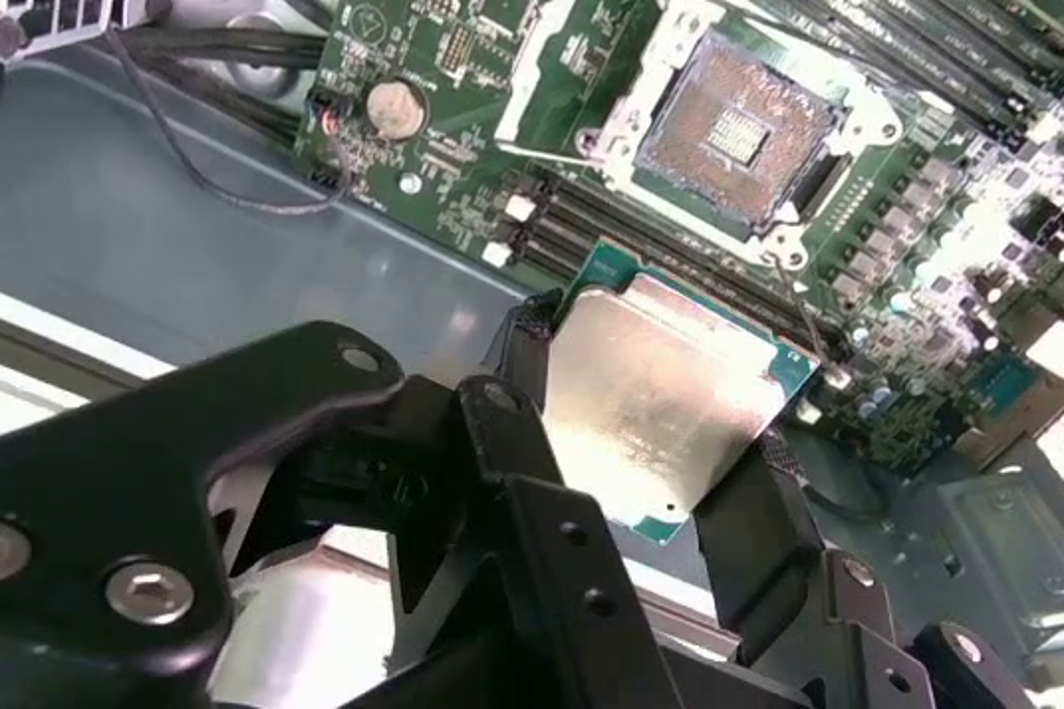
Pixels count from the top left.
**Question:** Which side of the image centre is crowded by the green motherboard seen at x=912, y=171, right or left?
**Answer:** right

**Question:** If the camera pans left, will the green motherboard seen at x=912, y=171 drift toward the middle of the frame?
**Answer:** no

